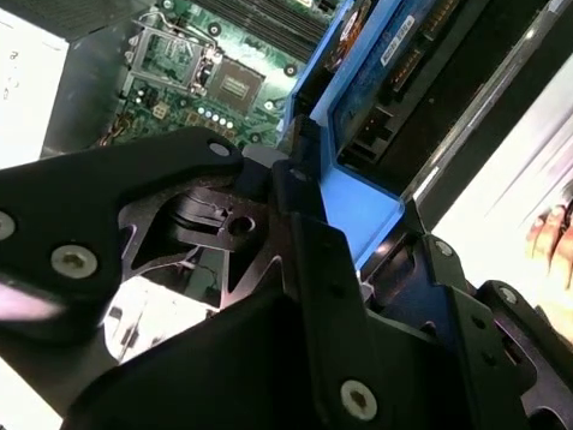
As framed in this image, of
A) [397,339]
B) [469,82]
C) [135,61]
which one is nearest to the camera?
[397,339]

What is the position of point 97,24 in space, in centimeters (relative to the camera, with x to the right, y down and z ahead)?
(-13.1, -13.3, 33.2)

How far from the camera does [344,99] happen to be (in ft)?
0.525

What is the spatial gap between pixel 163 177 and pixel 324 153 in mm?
61

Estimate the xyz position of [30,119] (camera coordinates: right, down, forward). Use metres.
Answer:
(-0.168, -0.063, 0.316)

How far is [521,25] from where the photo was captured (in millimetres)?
115

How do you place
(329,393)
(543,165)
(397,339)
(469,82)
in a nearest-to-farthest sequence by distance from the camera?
1. (329,393)
2. (397,339)
3. (469,82)
4. (543,165)

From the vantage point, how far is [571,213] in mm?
471

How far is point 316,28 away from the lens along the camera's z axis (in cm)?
40.1

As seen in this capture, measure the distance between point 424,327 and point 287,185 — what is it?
1.78 inches

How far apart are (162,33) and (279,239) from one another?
355mm

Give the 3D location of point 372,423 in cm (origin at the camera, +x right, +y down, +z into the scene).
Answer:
(1.2, 2.8, 6.4)

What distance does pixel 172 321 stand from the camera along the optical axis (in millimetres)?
610

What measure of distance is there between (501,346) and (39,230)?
85 millimetres

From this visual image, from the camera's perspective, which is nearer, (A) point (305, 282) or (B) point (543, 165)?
(A) point (305, 282)

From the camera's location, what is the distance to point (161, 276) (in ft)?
1.211

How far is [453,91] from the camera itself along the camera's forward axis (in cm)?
12.6

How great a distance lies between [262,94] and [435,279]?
357 millimetres

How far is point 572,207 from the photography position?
0.468 m

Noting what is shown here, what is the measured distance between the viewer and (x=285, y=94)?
44.0 centimetres

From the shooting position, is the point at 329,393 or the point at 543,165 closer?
the point at 329,393

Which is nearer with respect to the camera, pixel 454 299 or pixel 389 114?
pixel 454 299

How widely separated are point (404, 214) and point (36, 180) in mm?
95
